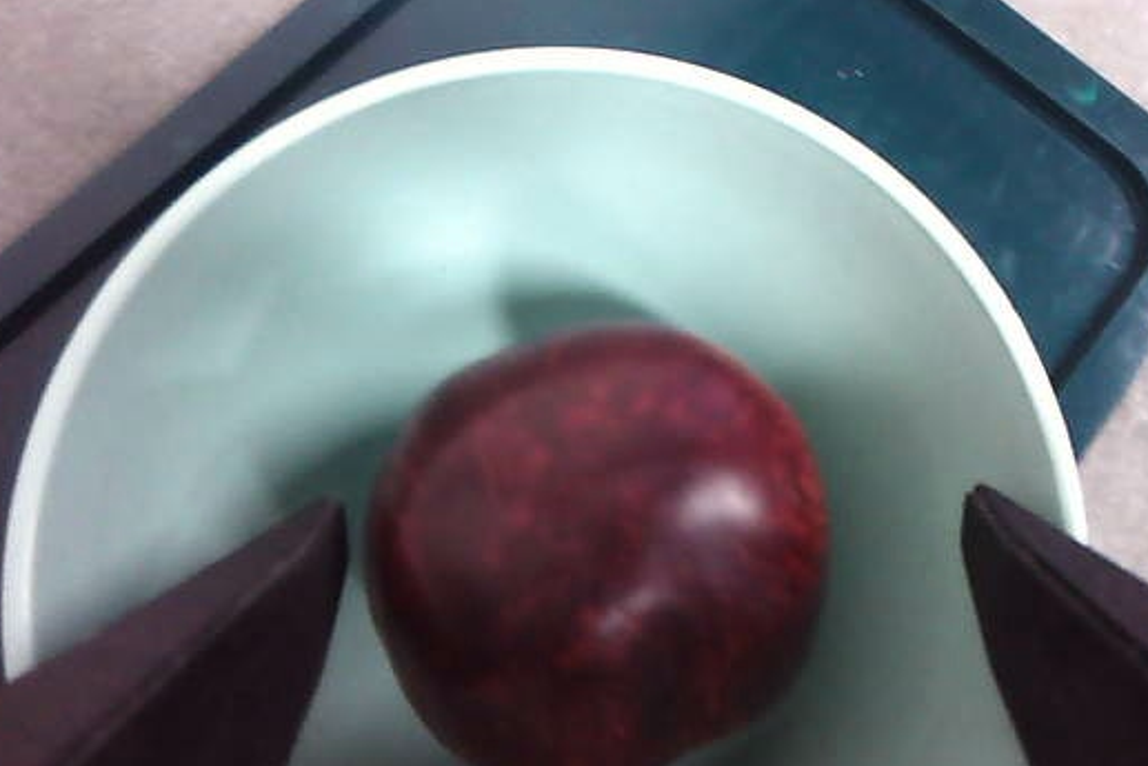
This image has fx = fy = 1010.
The breadth of the glossy dark maroon plum at (x=598, y=585) is about 5.5 cm.
The camera is separated from the pale green ceramic bowl at (x=200, y=320) by 12.6 cm.
